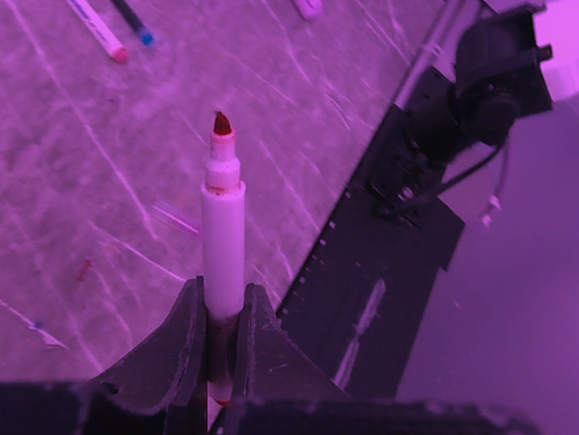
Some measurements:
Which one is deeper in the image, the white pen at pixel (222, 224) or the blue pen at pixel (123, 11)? The blue pen.
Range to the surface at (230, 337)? 4.0 inches.
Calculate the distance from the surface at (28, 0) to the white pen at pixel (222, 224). 14.8 inches.
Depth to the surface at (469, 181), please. 21.9 inches.
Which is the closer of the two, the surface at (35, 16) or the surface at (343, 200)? The surface at (35, 16).
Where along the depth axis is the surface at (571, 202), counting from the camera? 25.2 inches.
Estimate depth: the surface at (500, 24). 16.9 inches.
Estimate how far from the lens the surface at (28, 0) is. 15.1 inches.
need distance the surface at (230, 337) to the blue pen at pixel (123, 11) 15.4 inches.
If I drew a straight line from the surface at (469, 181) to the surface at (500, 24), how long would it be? 6.9 inches.
